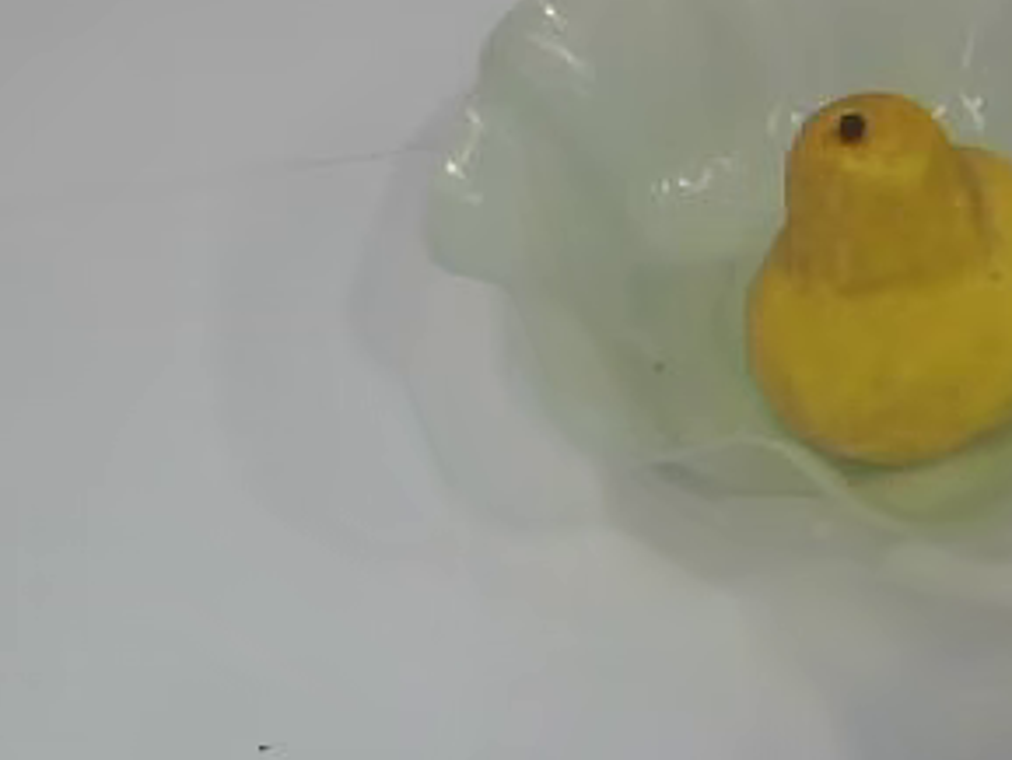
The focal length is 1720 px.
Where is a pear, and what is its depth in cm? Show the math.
Location: (912, 288)
Opposite edges: (870, 466), (963, 150)
Apparent size = sqrt((963 - 870)^2 + (466 - 150)^2) = 329 px
Real size ≈ 7.0 cm
Distance from the camera = focal length * real size / apparent size = 1720 * 7.0 / 329 = 36.6 cm
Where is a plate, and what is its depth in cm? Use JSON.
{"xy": [558, 131], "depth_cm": 43.2}
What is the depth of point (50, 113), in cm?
50.8
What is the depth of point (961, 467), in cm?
39.3
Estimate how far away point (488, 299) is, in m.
0.449
